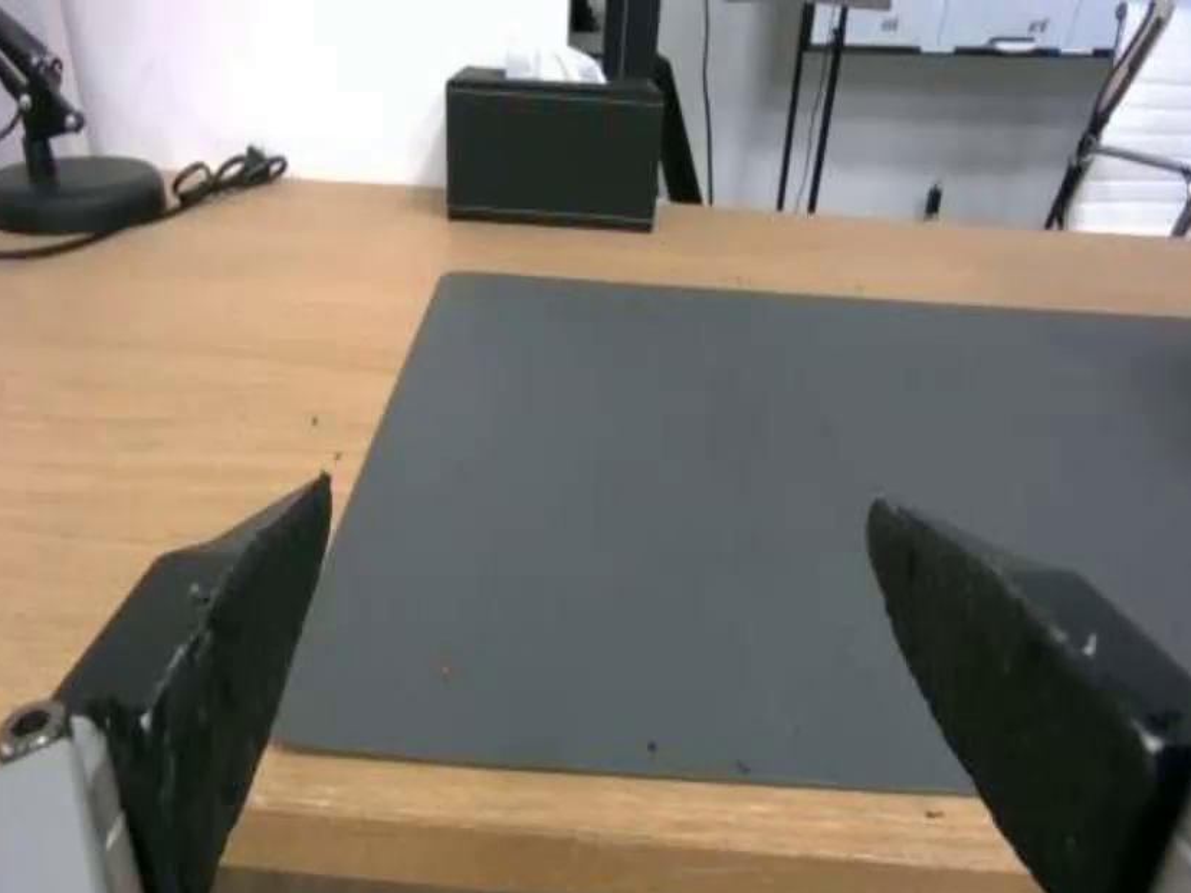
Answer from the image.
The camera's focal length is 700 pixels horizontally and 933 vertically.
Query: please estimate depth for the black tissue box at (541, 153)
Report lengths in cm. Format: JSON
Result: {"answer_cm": 64.9}
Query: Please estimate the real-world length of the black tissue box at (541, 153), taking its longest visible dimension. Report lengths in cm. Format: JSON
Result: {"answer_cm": 19.5}
